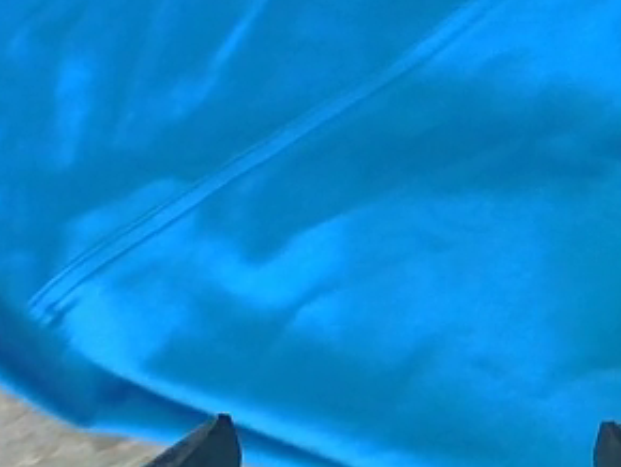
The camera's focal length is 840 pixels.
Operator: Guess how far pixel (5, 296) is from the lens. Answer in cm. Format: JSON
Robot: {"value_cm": 32.5}
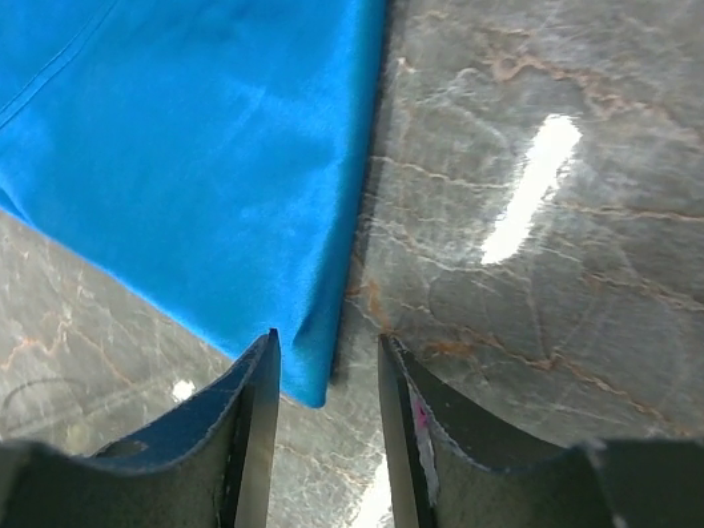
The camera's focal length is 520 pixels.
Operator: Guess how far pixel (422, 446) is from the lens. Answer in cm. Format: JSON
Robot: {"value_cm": 8.0}
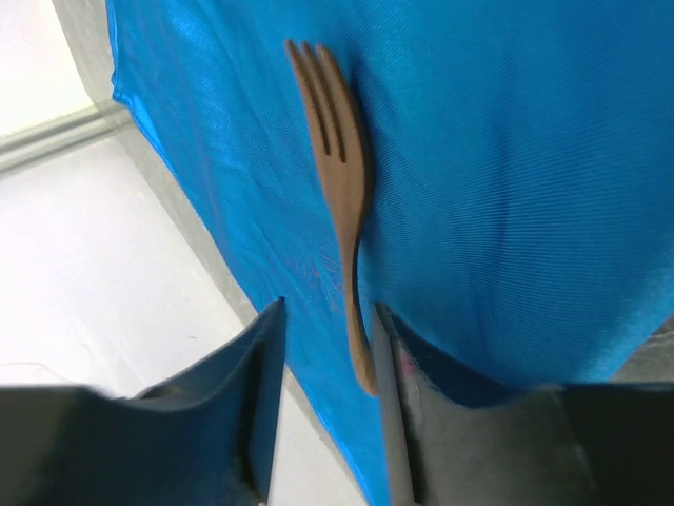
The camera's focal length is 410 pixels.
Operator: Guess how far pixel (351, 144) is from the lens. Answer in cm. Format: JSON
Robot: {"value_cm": 11.5}
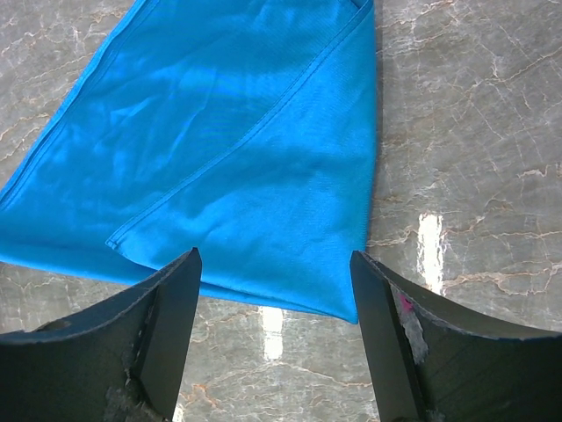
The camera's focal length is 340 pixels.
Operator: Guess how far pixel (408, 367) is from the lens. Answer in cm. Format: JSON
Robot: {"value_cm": 8.5}
